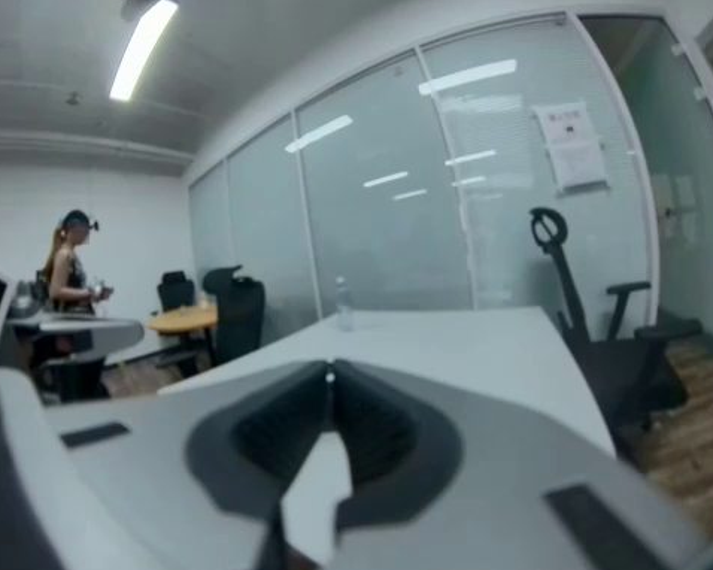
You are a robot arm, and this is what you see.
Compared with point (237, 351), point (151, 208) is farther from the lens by 1.22 meters.
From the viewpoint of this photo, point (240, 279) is 1.06 meters away.
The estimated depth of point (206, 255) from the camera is 2.49 meters.
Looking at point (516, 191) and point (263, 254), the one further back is point (263, 254).
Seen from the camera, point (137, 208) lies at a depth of 2.13 meters.
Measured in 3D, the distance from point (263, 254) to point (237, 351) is 1.13 meters.
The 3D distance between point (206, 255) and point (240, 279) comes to 1.98 meters.
